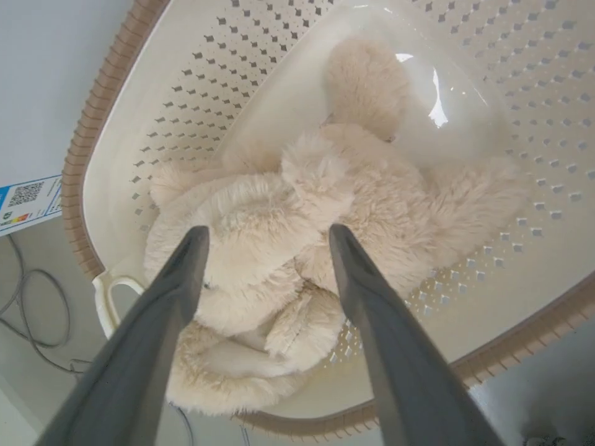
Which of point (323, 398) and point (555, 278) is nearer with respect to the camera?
point (555, 278)

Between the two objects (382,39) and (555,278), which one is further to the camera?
(382,39)

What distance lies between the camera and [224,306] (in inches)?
6.86

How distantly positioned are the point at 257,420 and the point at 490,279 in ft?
0.565

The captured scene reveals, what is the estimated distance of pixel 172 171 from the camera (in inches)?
9.49

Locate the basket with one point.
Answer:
(181, 93)

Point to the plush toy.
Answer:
(366, 205)

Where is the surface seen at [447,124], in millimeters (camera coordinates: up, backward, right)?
(79, -247, 119)

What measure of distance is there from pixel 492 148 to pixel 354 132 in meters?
0.111

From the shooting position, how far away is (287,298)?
0.181 m

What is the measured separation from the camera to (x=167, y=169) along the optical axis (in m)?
0.240

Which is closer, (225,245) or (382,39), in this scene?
(225,245)

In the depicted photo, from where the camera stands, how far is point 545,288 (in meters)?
0.147

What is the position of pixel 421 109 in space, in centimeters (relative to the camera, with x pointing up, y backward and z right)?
(9.2, -25.2, 10.1)

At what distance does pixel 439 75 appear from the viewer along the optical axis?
0.237 meters

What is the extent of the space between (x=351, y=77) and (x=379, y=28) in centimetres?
4.0

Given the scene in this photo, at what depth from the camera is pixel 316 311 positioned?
18.3 cm

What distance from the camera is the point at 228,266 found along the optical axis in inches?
6.54

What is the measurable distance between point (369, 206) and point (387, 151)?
0.046 metres
